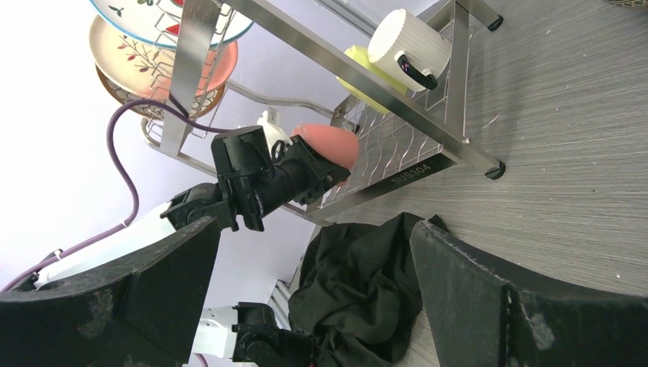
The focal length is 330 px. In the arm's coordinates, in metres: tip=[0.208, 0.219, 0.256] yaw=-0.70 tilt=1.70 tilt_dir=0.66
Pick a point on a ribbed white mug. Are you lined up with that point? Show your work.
Ribbed white mug: pixel (408, 47)
Going straight down, the gripper lands at: (616, 365)
Gap right in the picture ≈ 0.060 m, ignoring height (the point only appears left of the landing spot because of the viewpoint)
Gap up in the picture ≈ 0.376 m
Picture right, in the arm's axes = (cos(yaw), sin(yaw)) = (cos(-0.70), sin(-0.70)) = (0.765, -0.644)
Picture up, in the arm's axes = (-sin(yaw), cos(yaw)) = (0.644, 0.765)
Move = gap right * picture right + gap up * picture up = 0.060 * (0.765, -0.644) + 0.376 * (0.644, 0.765) = (0.288, 0.249) m
Target = tip + move = (0.208, 0.219) + (0.288, 0.249) = (0.496, 0.468) m
Length of the move = sqrt(0.288^2 + 0.249^2) = 0.381 m
Lined up (within 0.02 m)? 0.381 >= 0.02, so no
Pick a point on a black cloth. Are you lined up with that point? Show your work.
Black cloth: pixel (354, 303)
Going straight down, the gripper lands at: (616, 365)
Gap right in the picture ≈ -0.185 m
Gap up in the picture ≈ 0.130 m
Picture right, in the arm's axes = (cos(yaw), sin(yaw)) = (cos(-0.70), sin(-0.70)) = (0.765, -0.644)
Picture up, in the arm's axes = (-sin(yaw), cos(yaw)) = (0.644, 0.765)
Move = gap right * picture right + gap up * picture up = -0.185 * (0.765, -0.644) + 0.130 * (0.644, 0.765) = (-0.058, 0.219) m
Target = tip + move = (0.208, 0.219) + (-0.058, 0.219) = (0.150, 0.438) m
Length of the move = sqrt((-0.058)^2 + 0.219^2) = 0.227 m
Lined up (within 0.02 m)? 0.227 >= 0.02, so no
